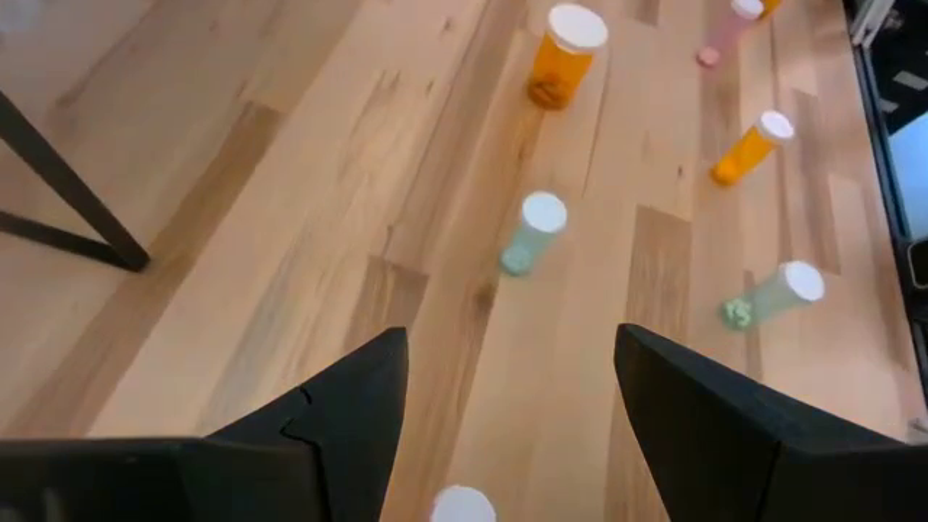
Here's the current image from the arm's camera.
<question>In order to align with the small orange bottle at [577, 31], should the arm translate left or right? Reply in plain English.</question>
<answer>For the small orange bottle at [577, 31], it's right.</answer>
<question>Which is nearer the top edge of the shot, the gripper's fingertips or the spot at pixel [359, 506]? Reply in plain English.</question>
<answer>The gripper's fingertips are closer to the top edge than the spot at pixel [359, 506].</answer>
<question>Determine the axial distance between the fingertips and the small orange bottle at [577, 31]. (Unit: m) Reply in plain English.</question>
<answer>About 0.275 m.</answer>
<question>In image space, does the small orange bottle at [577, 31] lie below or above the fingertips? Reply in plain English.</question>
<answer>In the picture, the small orange bottle at [577, 31] is above the fingertips.</answer>
